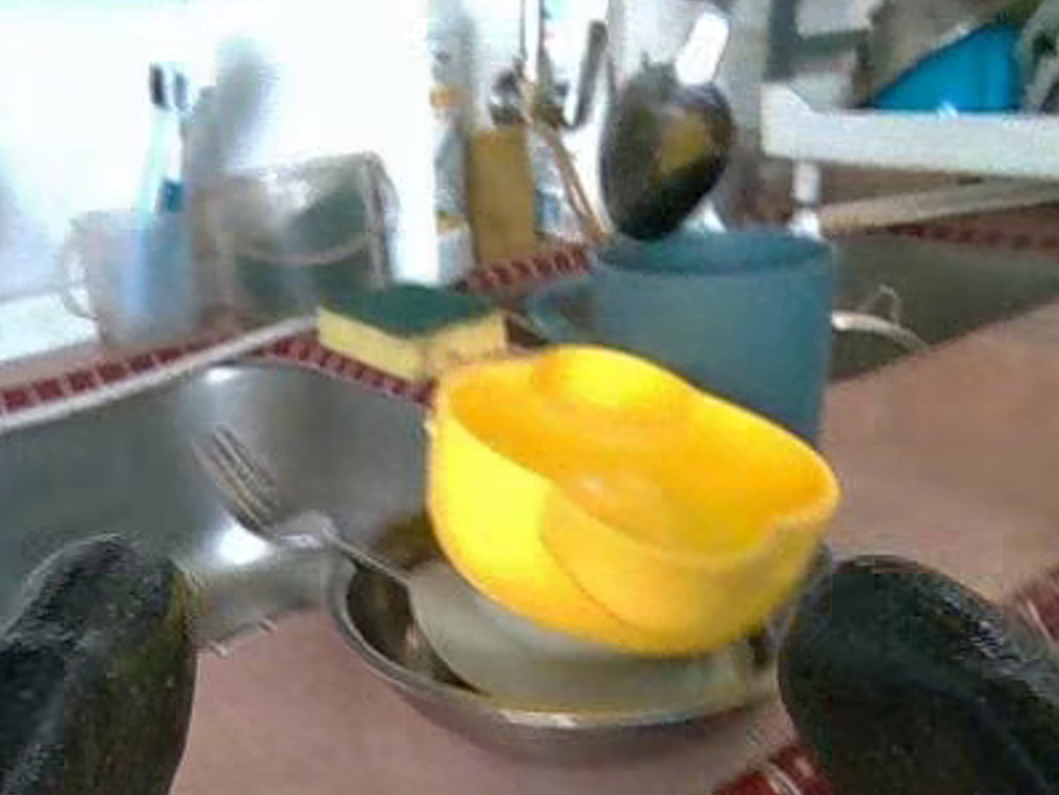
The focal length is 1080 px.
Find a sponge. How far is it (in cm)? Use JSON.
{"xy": [414, 332], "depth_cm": 58.3}
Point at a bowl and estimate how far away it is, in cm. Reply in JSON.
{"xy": [652, 492], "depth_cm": 33.0}
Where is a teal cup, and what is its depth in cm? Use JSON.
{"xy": [729, 310], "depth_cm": 34.6}
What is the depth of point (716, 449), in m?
0.33
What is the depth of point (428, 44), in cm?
68.3
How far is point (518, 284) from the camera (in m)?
0.79
